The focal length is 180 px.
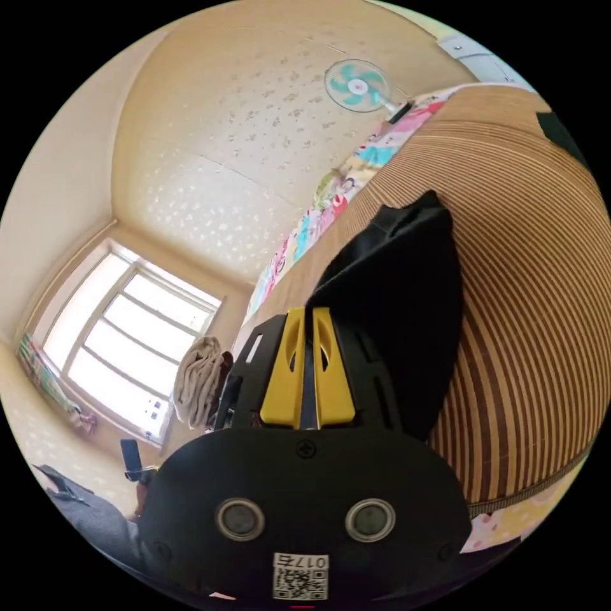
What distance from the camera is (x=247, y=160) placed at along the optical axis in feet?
3.029

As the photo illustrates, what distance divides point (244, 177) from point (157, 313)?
1551 millimetres

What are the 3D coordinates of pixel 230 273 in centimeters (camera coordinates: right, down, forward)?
(-82.1, -41.8, 182.9)

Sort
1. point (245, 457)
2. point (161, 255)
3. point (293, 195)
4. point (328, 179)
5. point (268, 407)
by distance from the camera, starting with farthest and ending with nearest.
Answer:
point (161, 255)
point (293, 195)
point (328, 179)
point (268, 407)
point (245, 457)

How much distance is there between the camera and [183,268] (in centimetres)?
168.8

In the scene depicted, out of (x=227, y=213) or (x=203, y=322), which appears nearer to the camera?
(x=227, y=213)

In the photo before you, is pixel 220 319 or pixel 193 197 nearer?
pixel 193 197

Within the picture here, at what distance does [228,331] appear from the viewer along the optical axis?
168.7cm

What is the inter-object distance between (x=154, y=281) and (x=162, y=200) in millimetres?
910

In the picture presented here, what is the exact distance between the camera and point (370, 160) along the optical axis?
516mm

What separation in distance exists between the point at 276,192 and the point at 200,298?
54.86 inches

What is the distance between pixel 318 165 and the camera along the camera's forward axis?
0.913 metres

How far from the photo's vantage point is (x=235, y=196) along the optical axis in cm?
115.7

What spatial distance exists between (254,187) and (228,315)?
1.242 metres

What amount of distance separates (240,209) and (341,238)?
1190 mm

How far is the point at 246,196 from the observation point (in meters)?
1.153

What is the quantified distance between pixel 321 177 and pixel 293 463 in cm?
132.2

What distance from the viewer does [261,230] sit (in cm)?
137.3

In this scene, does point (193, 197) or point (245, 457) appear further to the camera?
point (193, 197)

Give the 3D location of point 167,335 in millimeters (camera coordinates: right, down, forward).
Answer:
(-1382, 237, 1473)

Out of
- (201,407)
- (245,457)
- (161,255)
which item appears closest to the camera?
(245,457)

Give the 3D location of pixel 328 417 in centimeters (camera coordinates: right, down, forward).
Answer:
(0.9, 3.9, 5.9)

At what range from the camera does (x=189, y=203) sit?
1.205 meters
